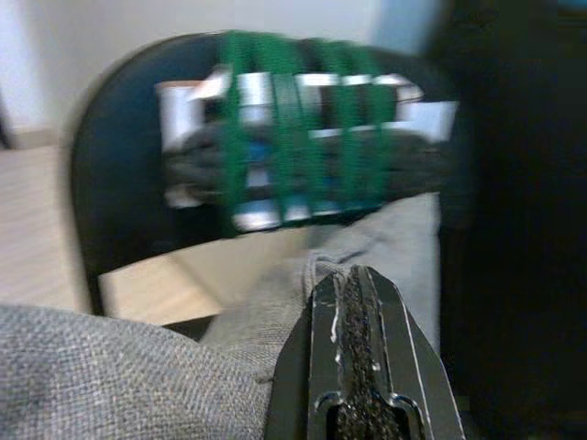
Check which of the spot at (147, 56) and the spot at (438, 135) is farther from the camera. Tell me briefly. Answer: The spot at (438, 135), it's more distant.
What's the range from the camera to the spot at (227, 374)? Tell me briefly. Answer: I'd estimate 3 inches.
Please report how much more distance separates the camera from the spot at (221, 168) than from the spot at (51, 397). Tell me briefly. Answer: 9 inches more distance.
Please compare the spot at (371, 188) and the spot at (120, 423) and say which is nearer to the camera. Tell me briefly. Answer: The spot at (120, 423) is the nearer one.
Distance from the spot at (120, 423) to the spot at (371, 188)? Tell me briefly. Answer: 12 inches
